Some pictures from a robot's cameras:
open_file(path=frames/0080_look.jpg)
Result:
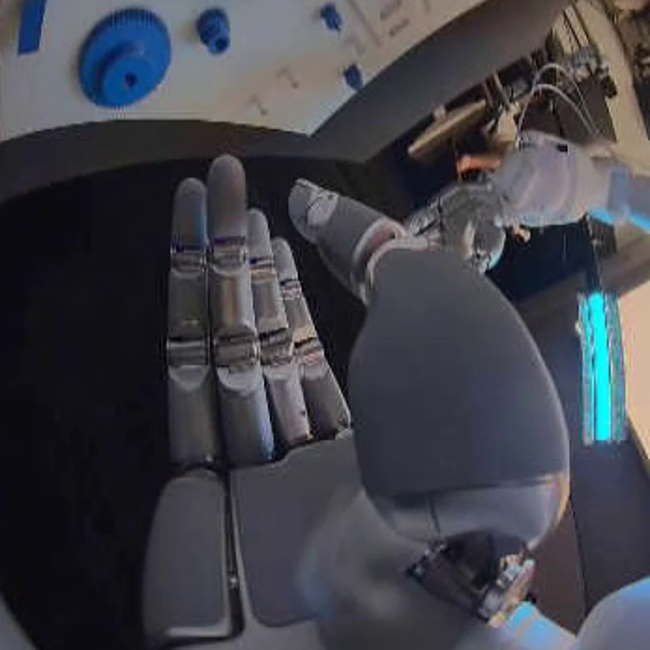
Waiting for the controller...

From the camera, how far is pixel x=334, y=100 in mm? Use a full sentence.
Pixel x=334, y=100 has a depth from the camera of 301 millimetres.
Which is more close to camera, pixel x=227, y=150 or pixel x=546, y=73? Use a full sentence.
From the camera's viewpoint, the closer of pixel x=227, y=150 and pixel x=546, y=73 is pixel x=227, y=150.
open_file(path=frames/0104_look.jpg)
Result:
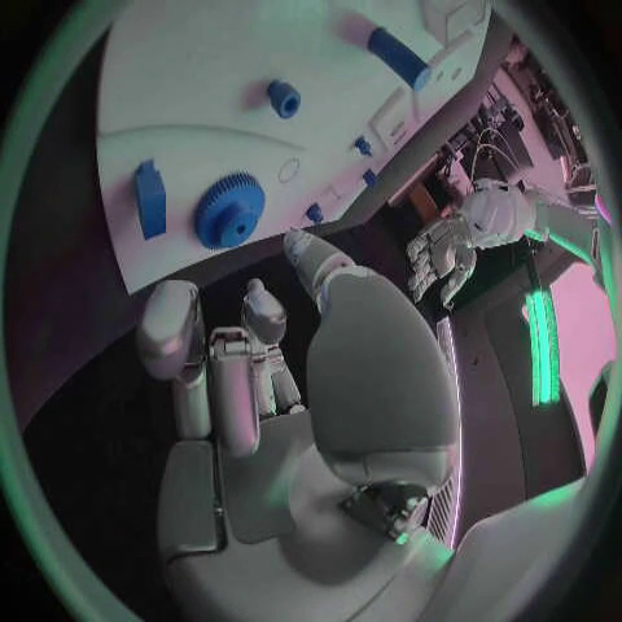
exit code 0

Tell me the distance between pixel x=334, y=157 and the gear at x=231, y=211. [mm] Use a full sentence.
The segment joining pixel x=334, y=157 and the gear at x=231, y=211 has a length of 129 millimetres.
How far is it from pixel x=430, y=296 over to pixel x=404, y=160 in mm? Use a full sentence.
A straight line from pixel x=430, y=296 to pixel x=404, y=160 would be 2954 millimetres long.
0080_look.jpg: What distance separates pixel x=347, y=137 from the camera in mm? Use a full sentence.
The distance between the camera and pixel x=347, y=137 comes out to 468 millimetres.
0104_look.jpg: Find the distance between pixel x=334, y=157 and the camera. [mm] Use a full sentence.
The camera sees pixel x=334, y=157 at a depth of 165 millimetres.
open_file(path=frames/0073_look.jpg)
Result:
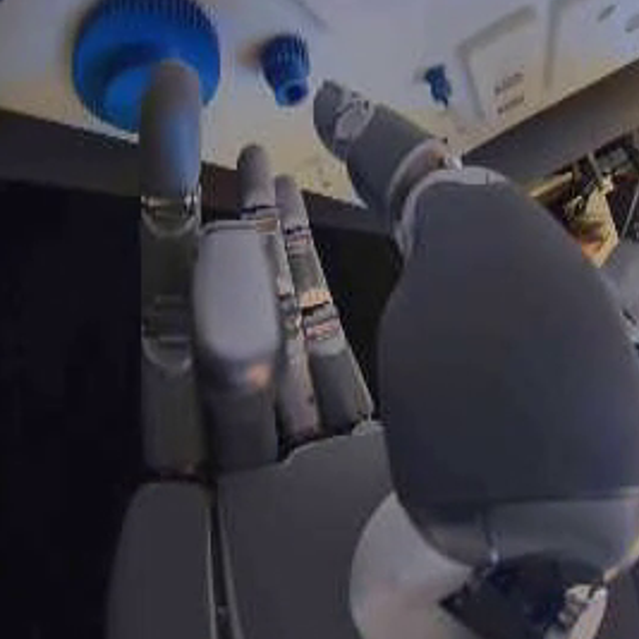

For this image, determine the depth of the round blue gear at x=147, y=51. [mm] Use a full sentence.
The camera sees the round blue gear at x=147, y=51 at a depth of 94 millimetres.
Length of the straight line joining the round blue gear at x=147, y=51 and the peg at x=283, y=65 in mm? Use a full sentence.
The distance of the round blue gear at x=147, y=51 from the peg at x=283, y=65 is about 58 millimetres.
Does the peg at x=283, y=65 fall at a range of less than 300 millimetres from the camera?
Yep
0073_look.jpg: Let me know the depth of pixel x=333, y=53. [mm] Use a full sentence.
The z-distance from the camera to pixel x=333, y=53 is 137 millimetres.
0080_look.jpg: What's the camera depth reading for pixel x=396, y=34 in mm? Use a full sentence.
The depth of pixel x=396, y=34 is 202 millimetres.
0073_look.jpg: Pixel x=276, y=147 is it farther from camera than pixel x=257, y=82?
Yep
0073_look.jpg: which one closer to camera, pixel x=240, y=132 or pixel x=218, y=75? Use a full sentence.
Pixel x=240, y=132 and pixel x=218, y=75 differ in depth, and the closer of them is pixel x=218, y=75.
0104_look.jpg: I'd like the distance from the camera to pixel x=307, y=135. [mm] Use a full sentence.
The range from the camera to pixel x=307, y=135 is 111 millimetres.
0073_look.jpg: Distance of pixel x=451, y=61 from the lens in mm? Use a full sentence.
Pixel x=451, y=61 appears at a camera distance of 157 millimetres.
